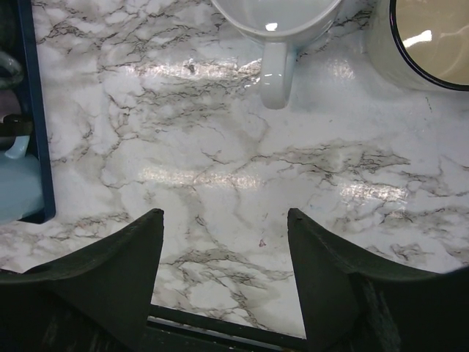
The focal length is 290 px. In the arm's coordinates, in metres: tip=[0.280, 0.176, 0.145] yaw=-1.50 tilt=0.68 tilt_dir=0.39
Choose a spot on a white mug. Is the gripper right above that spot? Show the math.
White mug: pixel (289, 15)
Where the gripper would land: (263, 166)
Offset right in the image ≈ 0.021 m
Offset up in the image ≈ 0.128 m
Image right, in the arm's axes = (cos(yaw), sin(yaw)) = (cos(-1.50), sin(-1.50)) = (0.071, -0.997)
Image up, in the arm's axes = (-sin(yaw), cos(yaw)) = (0.997, 0.071)
Move = offset right × image right + offset up × image up = 0.021 × (0.071, -0.997) + 0.128 × (0.997, 0.071) = (0.129, -0.012) m
Target = tip + move = (0.280, 0.176) + (0.129, -0.012) = (0.409, 0.164) m
Distance to move = √(0.129² + (-0.012)²) = 0.130 m
Lined up (within 0.02 m)? 0.130 ≥ 0.02, so no
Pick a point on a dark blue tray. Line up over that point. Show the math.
Dark blue tray: pixel (28, 92)
Where the gripper would land: (263, 166)
Offset right in the image ≈ -0.248 m
Offset up in the image ≈ 0.075 m
Image right, in the arm's axes = (cos(yaw), sin(yaw)) = (cos(-1.50), sin(-1.50)) = (0.071, -0.997)
Image up, in the arm's axes = (-sin(yaw), cos(yaw)) = (0.997, 0.071)
Move = offset right × image right + offset up × image up = -0.248 × (0.071, -0.997) + 0.075 × (0.997, 0.071) = (0.057, 0.253) m
Target = tip + move = (0.280, 0.176) + (0.057, 0.253) = (0.337, 0.429) m
Distance to move = √(0.057² + 0.253²) = 0.259 m
Lined up to begin with (within 0.02 m)? 0.259 ≥ 0.02, so no
